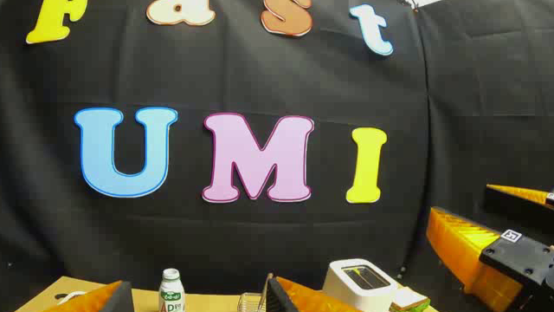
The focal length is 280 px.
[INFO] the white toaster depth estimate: 22.7 in
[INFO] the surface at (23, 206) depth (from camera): 23.6 in
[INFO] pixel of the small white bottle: (171, 300)
